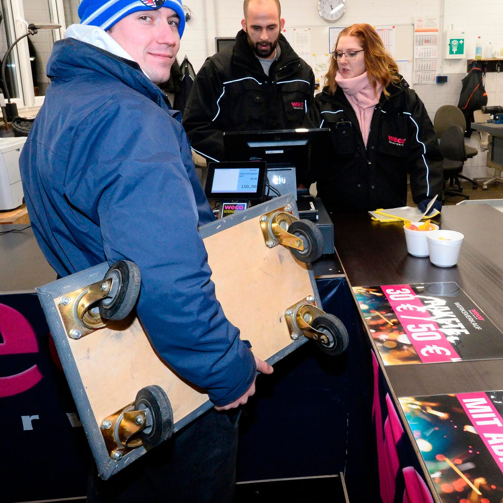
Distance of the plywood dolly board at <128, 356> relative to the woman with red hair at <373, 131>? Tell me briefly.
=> My estimate is 1.44 meters.
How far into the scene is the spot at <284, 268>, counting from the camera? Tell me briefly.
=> It's 1.46 meters away.
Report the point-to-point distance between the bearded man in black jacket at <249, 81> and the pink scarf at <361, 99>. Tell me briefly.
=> Around 0.55 meters.
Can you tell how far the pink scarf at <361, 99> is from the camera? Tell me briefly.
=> About 2.39 meters from the camera.
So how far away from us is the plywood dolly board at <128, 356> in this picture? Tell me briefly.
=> It's roughly 1.18 meters from the lens.
